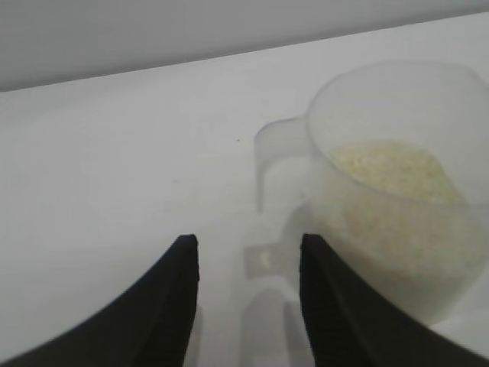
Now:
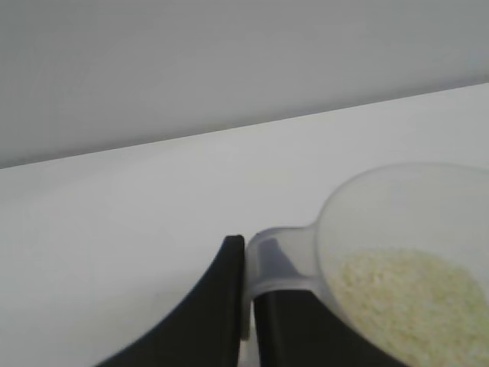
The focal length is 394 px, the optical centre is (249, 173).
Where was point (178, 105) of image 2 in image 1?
[187, 31]
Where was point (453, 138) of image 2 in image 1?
[436, 62]
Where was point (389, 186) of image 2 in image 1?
[374, 102]
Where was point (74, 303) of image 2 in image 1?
[109, 187]
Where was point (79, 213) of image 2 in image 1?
[104, 123]
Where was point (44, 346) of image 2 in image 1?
[89, 215]
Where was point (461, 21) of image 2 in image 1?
out of view
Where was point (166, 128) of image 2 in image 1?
[177, 55]
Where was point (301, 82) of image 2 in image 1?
[301, 12]
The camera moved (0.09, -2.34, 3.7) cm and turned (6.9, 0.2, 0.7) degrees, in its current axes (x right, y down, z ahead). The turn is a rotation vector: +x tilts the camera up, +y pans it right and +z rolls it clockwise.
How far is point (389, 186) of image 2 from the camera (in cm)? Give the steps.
In image 1: (374, 102)
Lens distortion: small
Corrected for the turn = (374, 102) rotated by (-6.9, -0.2, -0.7) degrees = (370, 149)
Disparity in y = 149 - 186 = -37 px
Pixels from centre = 149 - 173 = -24 px
Depth = (focal length * move down - pixels from centre * move ahead) / disparity = (394 * (-2.34) - (-24) * 3.7) / (-37) = (-921.96 - (-88.8)) / (-37) = -833.16 / (-37) = 22.5 cm
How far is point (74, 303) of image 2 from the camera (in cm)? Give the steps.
In image 1: (109, 187)
Lens distortion: small
Corrected for the turn = (109, 187) rotated by (-6.9, -0.2, -0.7) degrees = (106, 237)
Disparity in y = 237 - 303 = -66 px
Pixels from centre = 237 - 173 = 64 px
Depth = (focal length * move down - pixels from centre * move ahead) / disparity = (394 * (-2.34) - 64 * 3.7) / (-66) = (-921.96 - 236.8) / (-66) = -1158.76 / (-66) = 17.6 cm
